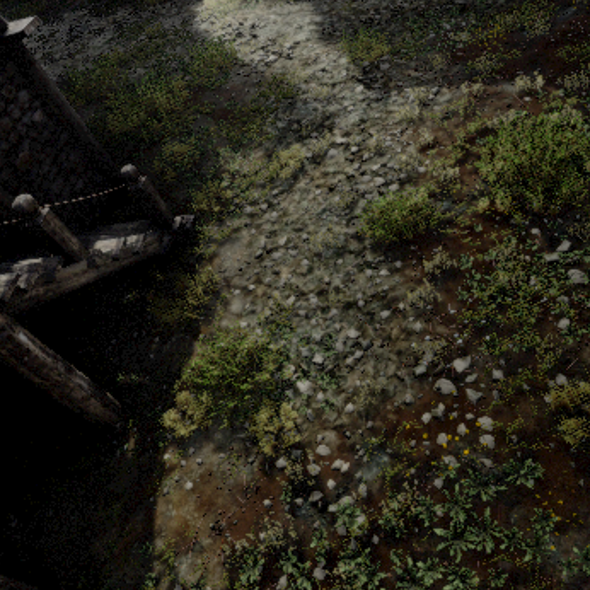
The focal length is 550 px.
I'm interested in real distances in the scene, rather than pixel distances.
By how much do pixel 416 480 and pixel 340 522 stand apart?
977 mm

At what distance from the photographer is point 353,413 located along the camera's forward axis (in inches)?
277

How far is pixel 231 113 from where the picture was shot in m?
12.0

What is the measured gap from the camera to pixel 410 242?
8.36 meters

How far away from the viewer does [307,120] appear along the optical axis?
11.3 metres

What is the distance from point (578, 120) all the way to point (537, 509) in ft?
19.0

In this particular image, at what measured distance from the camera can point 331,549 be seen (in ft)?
20.4

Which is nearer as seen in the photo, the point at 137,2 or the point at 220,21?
the point at 220,21

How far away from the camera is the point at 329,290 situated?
834 cm

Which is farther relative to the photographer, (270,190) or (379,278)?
(270,190)

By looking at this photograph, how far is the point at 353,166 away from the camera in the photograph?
990cm

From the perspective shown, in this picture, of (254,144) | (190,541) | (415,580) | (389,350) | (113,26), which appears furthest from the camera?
(113,26)

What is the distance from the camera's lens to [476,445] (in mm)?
6291

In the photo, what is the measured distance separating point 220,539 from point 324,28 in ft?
38.2

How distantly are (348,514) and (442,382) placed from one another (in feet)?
6.21

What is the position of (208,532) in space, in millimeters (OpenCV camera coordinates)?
(-1014, 2795, 6802)

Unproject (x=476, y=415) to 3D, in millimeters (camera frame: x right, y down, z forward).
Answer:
(2135, 1382, 6489)

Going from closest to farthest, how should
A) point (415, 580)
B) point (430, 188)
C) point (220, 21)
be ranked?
1. point (415, 580)
2. point (430, 188)
3. point (220, 21)

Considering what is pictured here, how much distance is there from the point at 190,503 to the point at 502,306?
4.73 metres

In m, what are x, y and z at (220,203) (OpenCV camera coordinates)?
(-1.44, -1.81, 10.57)

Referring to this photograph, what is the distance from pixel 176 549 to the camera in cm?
682

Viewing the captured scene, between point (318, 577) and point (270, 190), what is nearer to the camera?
point (318, 577)

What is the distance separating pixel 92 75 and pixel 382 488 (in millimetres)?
12559
